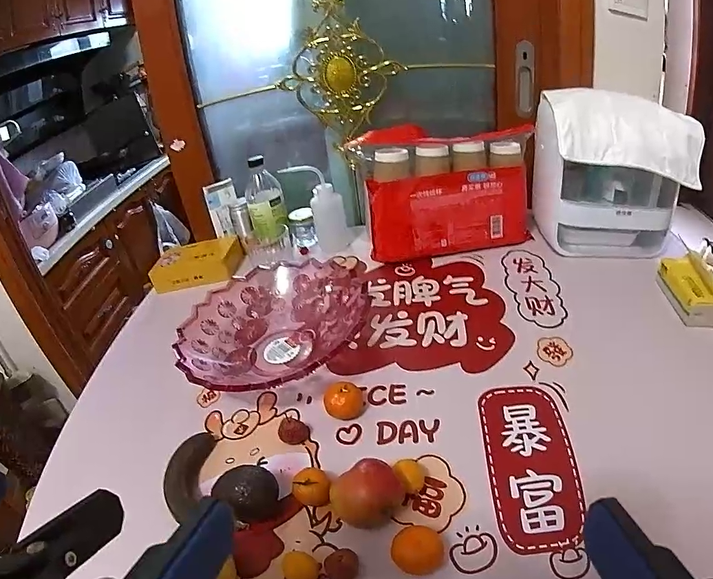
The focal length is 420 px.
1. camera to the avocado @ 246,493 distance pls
Estimated at 36.0 centimetres.
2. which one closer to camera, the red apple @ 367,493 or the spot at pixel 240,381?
The red apple @ 367,493 is closer to the camera.
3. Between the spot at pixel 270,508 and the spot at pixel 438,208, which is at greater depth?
The farther one is the spot at pixel 438,208.
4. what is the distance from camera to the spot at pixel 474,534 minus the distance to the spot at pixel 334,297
Approximately -29.2 centimetres.
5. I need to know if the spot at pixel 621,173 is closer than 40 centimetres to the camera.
Nope
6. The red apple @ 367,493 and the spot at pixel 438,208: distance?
Looks like 49.4 centimetres.
